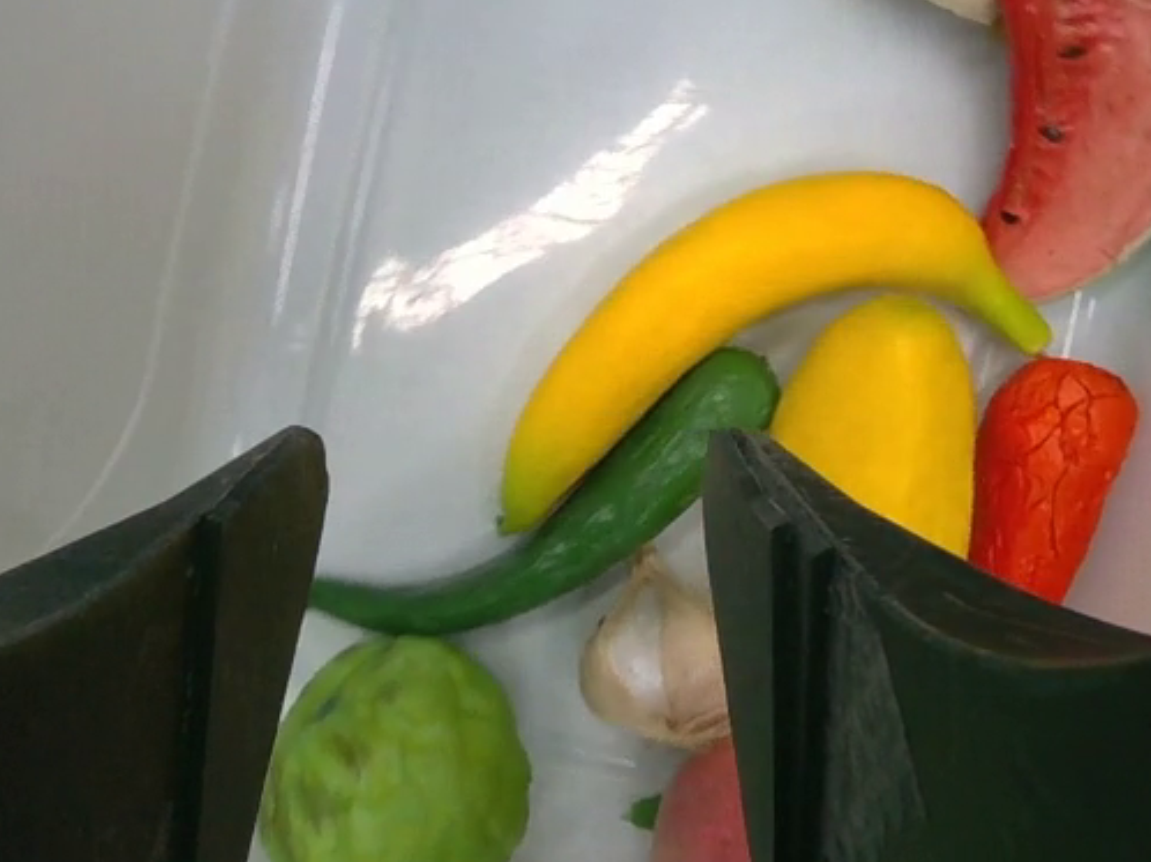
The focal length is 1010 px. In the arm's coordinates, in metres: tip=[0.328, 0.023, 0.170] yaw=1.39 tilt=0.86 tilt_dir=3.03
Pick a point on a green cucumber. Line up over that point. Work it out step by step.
Green cucumber: at (604, 509)
Going straight down, the gripper lands at: (561, 385)
Error right in the image ≈ 0.013 m
Error up in the image ≈ -0.035 m
Image right, in the arm's axes = (cos(yaw), sin(yaw)) = (cos(1.39), sin(1.39)) = (0.180, 0.984)
Image up, in the arm's axes = (-sin(yaw), cos(yaw)) = (-0.984, 0.180)
Move = error right × image right + error up × image up = 0.013 × (0.180, 0.984) + (-0.035) × (-0.984, 0.180) = (0.037, 0.006) m
New position = tip + move = (0.328, 0.023) + (0.037, 0.006) = (0.365, 0.029) m
Distance to move = √(0.037² + 0.006²) = 0.037 m
Already lined up (within 0.02 m)? 0.037 ≥ 0.02, so no
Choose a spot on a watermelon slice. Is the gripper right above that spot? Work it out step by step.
Watermelon slice: at (1124, 24)
Going straight down, the gripper lands at: (561, 385)
Error right in the image ≈ 0.143 m
Error up in the image ≈ 0.092 m
Image right, in the arm's axes = (cos(yaw), sin(yaw)) = (cos(1.39), sin(1.39)) = (0.180, 0.984)
Image up, in the arm's axes = (-sin(yaw), cos(yaw)) = (-0.984, 0.180)
Move = error right × image right + error up × image up = 0.143 × (0.180, 0.984) + 0.092 × (-0.984, 0.180) = (-0.065, 0.157) m
New position = tip + move = (0.328, 0.023) + (-0.065, 0.157) = (0.263, 0.180) m
Distance to move = √((-0.065)² + 0.157²) = 0.170 m
Lined up (within 0.02 m)? 0.170 ≥ 0.02, so no
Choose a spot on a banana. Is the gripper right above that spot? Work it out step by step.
Banana: at (743, 299)
Going straight down, the gripper lands at: (561, 385)
Error right in the image ≈ 0.050 m
Error up in the image ≈ 0.023 m
Image right, in the arm's axes = (cos(yaw), sin(yaw)) = (cos(1.39), sin(1.39)) = (0.180, 0.984)
Image up, in the arm's axes = (-sin(yaw), cos(yaw)) = (-0.984, 0.180)
Move = error right × image right + error up × image up = 0.050 × (0.180, 0.984) + 0.023 × (-0.984, 0.180) = (-0.014, 0.053) m
New position = tip + move = (0.328, 0.023) + (-0.014, 0.053) = (0.314, 0.076) m
Distance to move = √((-0.014)² + 0.053²) = 0.055 m
Lined up (within 0.02 m)? 0.055 ≥ 0.02, so no
